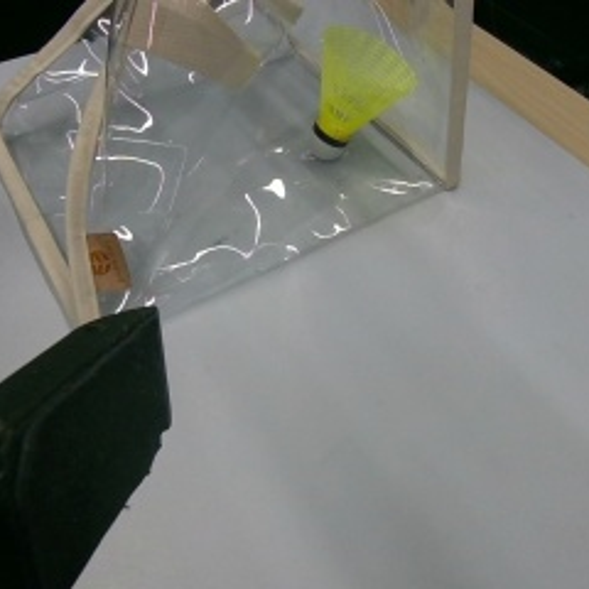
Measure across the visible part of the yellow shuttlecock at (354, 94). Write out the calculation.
Real size ≈ 4.8 cm
Edges: (323, 91), (399, 99)
Size in pixels = √((399 − 323)² + (99 − 91)²) = 76 px
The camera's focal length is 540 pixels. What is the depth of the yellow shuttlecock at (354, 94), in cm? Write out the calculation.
Distance from the camera = focal length × real size ÷ size in pixels = 540 × 4.8 ÷ 76 = 34.1 cm
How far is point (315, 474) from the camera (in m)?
0.248
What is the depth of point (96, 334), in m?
0.076
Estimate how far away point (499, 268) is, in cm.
32.7
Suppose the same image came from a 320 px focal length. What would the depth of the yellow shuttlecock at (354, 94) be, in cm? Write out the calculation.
Distance from the camera = focal length × real size ÷ size in pixels = 320 × 4.8 ÷ 76 = 20.2 cm
